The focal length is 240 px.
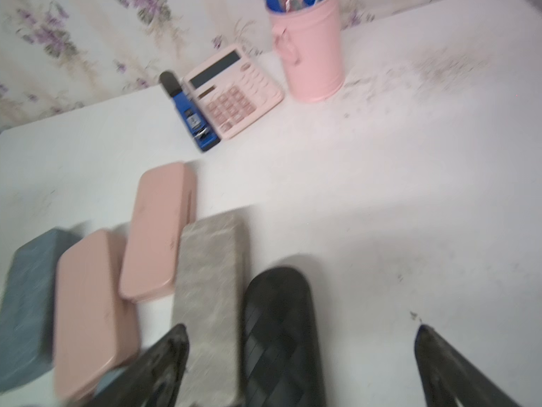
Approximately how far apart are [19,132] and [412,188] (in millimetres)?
836

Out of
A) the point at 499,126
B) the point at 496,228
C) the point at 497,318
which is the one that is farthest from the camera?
the point at 499,126

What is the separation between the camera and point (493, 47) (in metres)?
0.301

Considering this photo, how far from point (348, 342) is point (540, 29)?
0.466 meters

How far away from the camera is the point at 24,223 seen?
43.4 cm

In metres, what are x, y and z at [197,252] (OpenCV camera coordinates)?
(-0.074, 0.047, 0.254)

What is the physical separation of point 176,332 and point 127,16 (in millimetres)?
594

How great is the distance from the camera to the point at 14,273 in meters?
0.329

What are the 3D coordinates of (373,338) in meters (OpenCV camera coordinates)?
(0.089, 0.109, 0.197)

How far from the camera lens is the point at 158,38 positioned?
20.05 inches

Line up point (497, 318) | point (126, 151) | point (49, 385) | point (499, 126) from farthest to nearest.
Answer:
point (126, 151) → point (49, 385) → point (499, 126) → point (497, 318)

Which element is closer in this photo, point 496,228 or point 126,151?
point 496,228

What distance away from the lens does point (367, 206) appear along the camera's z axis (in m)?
0.254

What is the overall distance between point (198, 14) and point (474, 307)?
60.4 cm

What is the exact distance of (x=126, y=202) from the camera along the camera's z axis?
380 millimetres

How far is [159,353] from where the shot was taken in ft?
0.270

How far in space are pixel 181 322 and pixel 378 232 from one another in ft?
0.677

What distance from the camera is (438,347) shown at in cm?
7.5

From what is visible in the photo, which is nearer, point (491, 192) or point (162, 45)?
point (491, 192)

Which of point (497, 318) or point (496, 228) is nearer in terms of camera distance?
point (497, 318)

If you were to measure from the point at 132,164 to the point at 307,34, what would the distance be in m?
0.334

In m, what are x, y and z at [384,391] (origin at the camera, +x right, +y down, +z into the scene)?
(0.090, 0.138, 0.179)

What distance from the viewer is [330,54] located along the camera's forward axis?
0.322 metres
